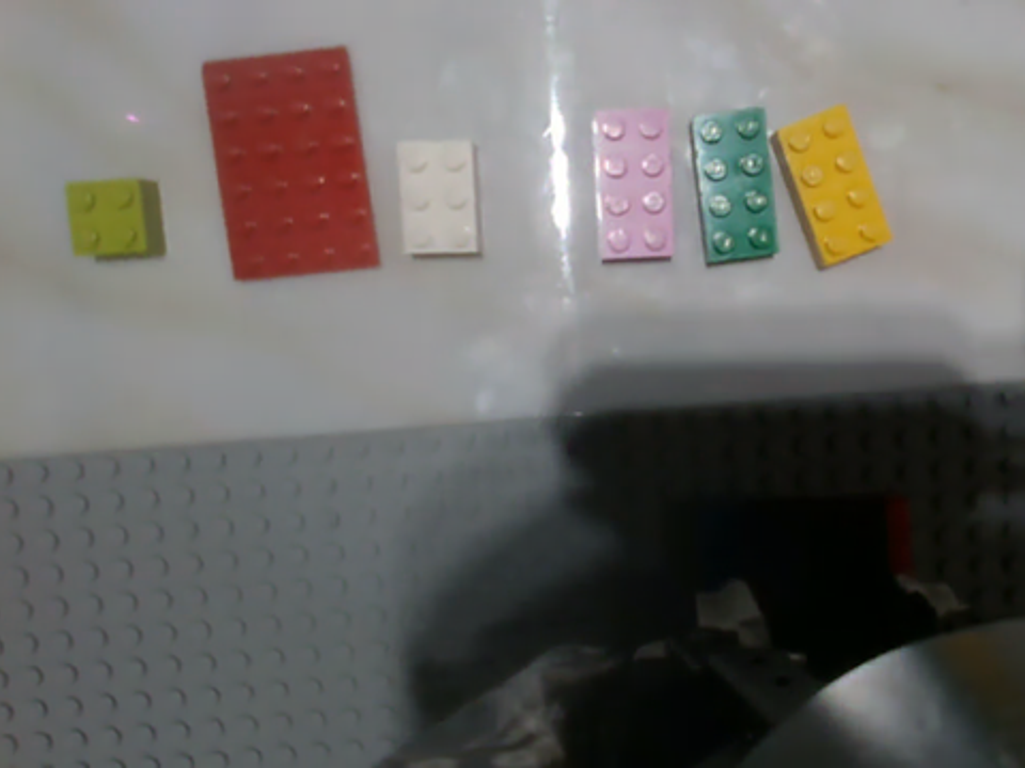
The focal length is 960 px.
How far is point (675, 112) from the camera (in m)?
0.219
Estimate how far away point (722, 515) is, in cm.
22.5
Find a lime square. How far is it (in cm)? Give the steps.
Position in the image: (116, 216)
Opposite edges: (112, 179), (117, 257)
Size in pixels = √((117 - 112)² + (257 - 179)²) = 78 px
Actual size ≈ 1.7 cm
Depth = focal length × actual size / size in pixels = 960 × 1.7 / 78 = 20.9 cm
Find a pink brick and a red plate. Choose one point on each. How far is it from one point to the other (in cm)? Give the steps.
Pink brick: at (635, 186), depth ≈ 21.4 cm
Red plate: at (280, 163), depth ≈ 21.6 cm
Offset in the image plane ≈ 7.9 cm
Depth offset = 21.6 - 21.4 = 0.2 cm
Total distance = √(offset in the image plane² + depth offset²) = √(7.9² + 0.2²) = 7.9 cm
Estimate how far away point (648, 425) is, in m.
0.225
